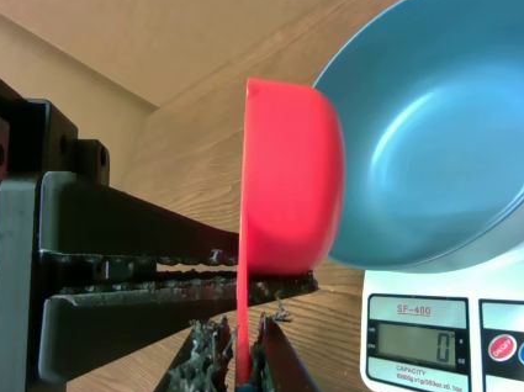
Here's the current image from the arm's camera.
required jaw opening for the display near (x=423, y=344): 1.9 centimeters.
the display near (x=423, y=344) major axis length: 4.7 centimeters.
camera-nearest of the display near (x=423, y=344) and the orange-red scoop near (x=294, y=154): The orange-red scoop.
